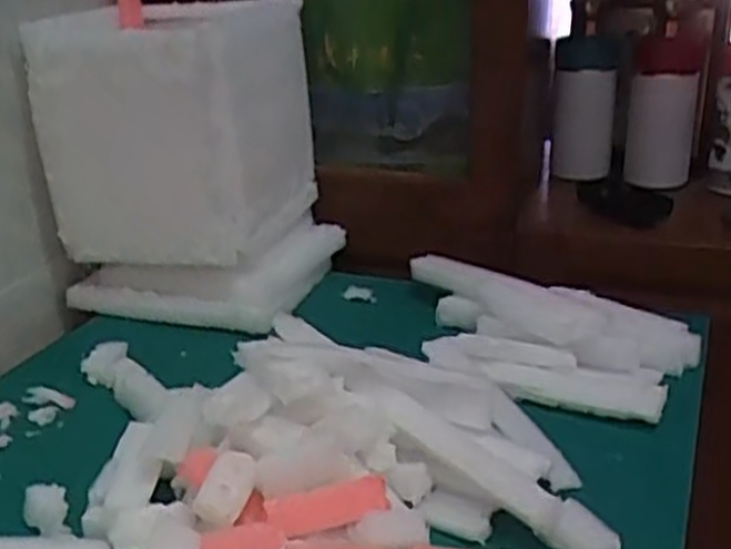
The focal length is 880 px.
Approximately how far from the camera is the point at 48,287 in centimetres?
87.9

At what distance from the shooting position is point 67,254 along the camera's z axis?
866mm

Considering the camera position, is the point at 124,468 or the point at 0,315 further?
the point at 0,315

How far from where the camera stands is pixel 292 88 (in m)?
0.877

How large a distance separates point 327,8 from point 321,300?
317 millimetres

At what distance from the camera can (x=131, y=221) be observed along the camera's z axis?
2.694ft

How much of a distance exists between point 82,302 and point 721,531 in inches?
28.31

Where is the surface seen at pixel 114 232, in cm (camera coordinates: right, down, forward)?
(-23.8, -4.0, 83.1)

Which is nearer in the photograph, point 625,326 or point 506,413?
point 506,413

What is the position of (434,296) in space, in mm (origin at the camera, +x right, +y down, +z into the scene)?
(67, 22, 860)

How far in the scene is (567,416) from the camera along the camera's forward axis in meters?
0.695

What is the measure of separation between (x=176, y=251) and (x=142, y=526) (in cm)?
34.3

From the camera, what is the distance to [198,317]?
2.777 ft

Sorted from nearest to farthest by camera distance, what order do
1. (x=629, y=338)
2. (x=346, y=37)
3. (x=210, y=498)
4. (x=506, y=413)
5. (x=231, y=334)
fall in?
(x=210, y=498) → (x=506, y=413) → (x=629, y=338) → (x=231, y=334) → (x=346, y=37)

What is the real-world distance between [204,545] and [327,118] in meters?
0.583

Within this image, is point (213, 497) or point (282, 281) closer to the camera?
point (213, 497)

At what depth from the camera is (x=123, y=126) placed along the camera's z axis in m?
0.775

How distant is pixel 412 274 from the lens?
0.918m

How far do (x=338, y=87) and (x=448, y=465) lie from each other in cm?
51.0

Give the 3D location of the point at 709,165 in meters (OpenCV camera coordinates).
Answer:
(0.382, -0.121, 0.991)

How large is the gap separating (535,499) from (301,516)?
0.480ft

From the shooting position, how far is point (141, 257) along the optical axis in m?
0.846

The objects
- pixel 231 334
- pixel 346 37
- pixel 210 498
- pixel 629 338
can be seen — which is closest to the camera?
pixel 210 498
